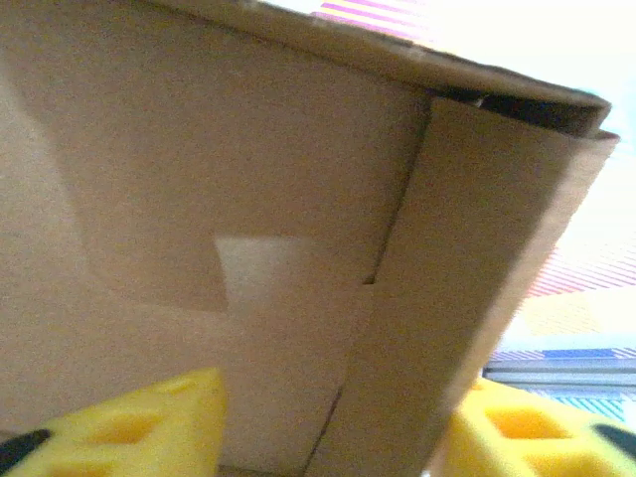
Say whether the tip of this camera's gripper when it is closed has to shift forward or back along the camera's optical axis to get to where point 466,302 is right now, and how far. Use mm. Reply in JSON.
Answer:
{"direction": "back", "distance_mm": 24}

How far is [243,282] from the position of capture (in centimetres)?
11.6

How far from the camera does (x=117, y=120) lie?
0.095 metres

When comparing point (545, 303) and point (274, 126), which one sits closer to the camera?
point (274, 126)

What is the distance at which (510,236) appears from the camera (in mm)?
60

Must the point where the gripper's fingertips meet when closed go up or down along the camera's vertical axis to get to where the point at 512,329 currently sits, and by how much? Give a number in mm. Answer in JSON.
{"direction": "down", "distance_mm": 99}

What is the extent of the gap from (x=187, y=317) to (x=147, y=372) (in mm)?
37

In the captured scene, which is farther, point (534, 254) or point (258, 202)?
point (258, 202)

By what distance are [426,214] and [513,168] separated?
0.025 meters

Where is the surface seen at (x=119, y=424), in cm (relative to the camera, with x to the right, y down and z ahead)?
(-3.6, 3.4, 7.2)

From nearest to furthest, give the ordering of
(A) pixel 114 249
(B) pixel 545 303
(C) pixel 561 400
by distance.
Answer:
(A) pixel 114 249
(B) pixel 545 303
(C) pixel 561 400

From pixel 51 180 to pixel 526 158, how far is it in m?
0.113

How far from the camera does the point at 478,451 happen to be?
6.1cm

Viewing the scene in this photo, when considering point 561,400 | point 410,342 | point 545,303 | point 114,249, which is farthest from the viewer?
point 561,400

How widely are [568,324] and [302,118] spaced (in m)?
0.586

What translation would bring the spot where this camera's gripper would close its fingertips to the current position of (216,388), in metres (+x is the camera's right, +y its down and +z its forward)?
(-0.024, -0.001, -0.003)

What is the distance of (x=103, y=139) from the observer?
9.8 centimetres

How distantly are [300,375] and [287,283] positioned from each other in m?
0.038

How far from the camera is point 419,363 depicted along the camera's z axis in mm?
82

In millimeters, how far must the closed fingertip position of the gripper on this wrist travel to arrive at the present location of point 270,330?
35

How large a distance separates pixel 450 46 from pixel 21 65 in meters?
0.335

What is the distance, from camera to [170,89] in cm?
9.0

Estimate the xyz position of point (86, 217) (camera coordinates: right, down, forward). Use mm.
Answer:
(-64, -6, 110)

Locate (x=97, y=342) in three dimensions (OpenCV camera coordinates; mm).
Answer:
(-77, 37, 139)

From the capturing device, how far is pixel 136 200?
0.347ft

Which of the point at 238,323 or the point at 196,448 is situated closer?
the point at 196,448

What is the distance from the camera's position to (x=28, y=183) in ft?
0.346
